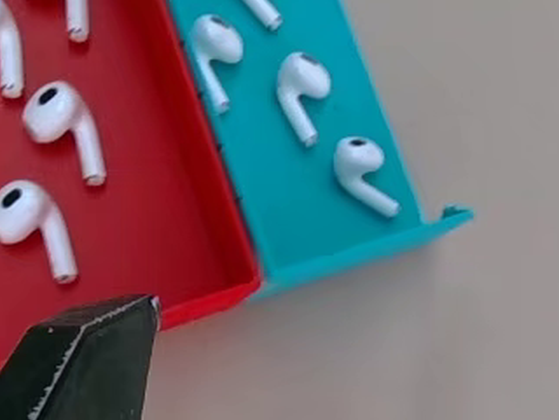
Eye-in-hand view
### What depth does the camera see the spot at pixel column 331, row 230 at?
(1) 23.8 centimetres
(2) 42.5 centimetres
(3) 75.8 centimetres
1

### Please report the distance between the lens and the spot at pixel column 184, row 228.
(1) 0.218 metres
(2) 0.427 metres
1

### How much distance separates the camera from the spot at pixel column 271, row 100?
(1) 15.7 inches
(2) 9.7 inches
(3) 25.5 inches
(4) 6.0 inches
2

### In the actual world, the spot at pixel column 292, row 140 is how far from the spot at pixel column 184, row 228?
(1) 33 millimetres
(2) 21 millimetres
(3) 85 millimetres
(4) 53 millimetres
4

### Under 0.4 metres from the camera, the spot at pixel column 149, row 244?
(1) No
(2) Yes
2

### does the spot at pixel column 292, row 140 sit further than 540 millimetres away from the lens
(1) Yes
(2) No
2

